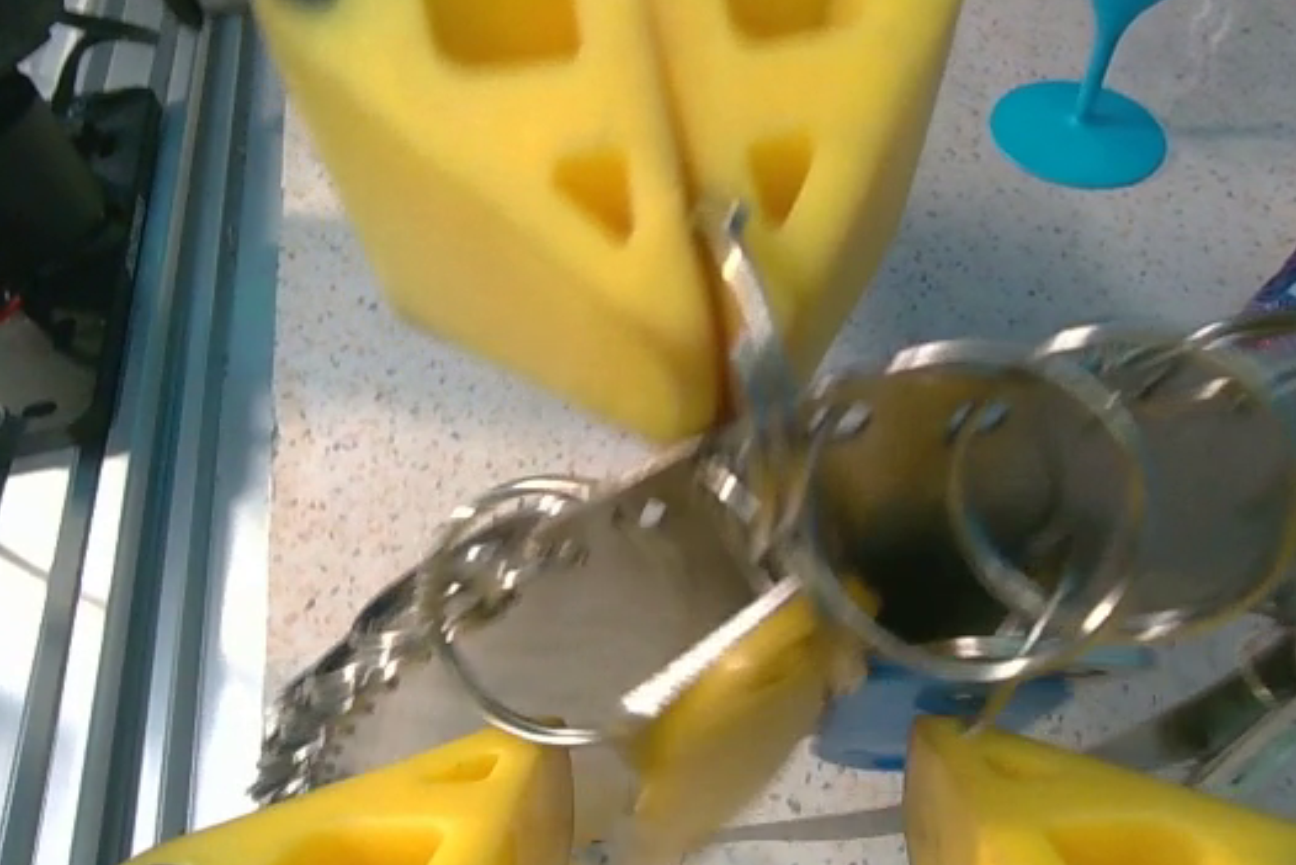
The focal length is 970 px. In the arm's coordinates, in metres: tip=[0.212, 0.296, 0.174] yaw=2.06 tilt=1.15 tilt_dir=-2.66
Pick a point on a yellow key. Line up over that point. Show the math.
Yellow key: pixel (733, 708)
Where the gripper would land: (737, 767)
Offset right in the picture ≈ -0.001 m
Offset up in the picture ≈ -0.003 m
Picture right, in the arm's axes = (cos(yaw), sin(yaw)) = (cos(2.06), sin(2.06)) = (-0.470, 0.883)
Picture up, in the arm's axes = (-sin(yaw), cos(yaw)) = (-0.883, -0.470)
Move = offset right · picture right + offset up · picture up = -0.001 · (-0.470, 0.883) + (-0.003) · (-0.883, -0.470) = (0.003, 0.001) m
Goal = tip + move = (0.212, 0.296) + (0.003, 0.001) = (0.215, 0.297) m
Length of the move = √(0.003² + 0.001²) = 0.003 m
Lined up before the move (within 0.02 m)? 0.003 < 0.02, so yes
